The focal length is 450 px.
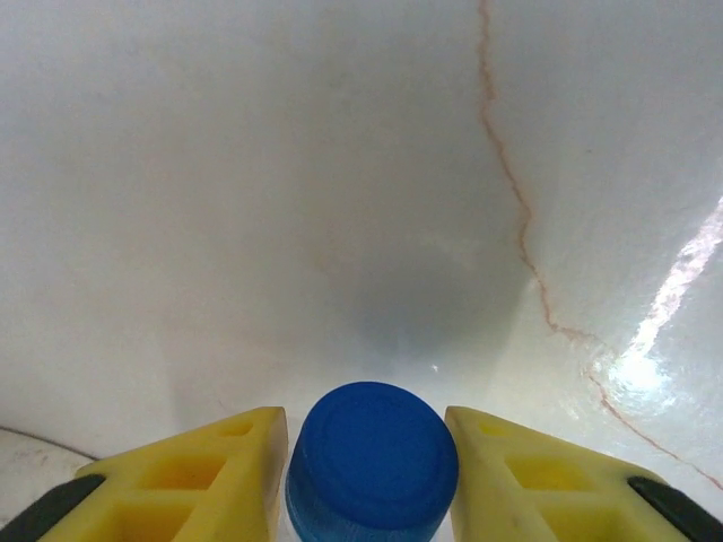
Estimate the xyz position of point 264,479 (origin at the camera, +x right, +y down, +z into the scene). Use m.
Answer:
(-0.016, 0.036, 0.077)

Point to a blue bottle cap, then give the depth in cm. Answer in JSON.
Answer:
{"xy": [372, 457], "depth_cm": 7.5}

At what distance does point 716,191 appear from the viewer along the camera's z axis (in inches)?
2.58

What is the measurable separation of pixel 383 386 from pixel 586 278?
42 millimetres

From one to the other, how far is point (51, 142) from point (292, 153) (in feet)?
0.169

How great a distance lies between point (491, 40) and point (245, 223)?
0.055 meters

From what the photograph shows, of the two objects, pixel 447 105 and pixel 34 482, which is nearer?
pixel 447 105

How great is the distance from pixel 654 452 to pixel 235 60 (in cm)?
11.9

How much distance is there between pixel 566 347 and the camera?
0.089 m

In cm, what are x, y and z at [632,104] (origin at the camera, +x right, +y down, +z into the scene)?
(3.8, -2.3, 6.2)

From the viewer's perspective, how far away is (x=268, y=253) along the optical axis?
92 mm

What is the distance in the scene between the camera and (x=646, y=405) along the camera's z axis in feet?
0.305

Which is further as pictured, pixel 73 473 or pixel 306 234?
pixel 73 473

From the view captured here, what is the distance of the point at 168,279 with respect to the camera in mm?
104

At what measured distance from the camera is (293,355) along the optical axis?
10.9cm

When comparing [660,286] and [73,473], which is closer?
[660,286]

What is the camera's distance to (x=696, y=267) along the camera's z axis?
0.073 m

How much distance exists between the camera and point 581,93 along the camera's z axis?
0.204 feet
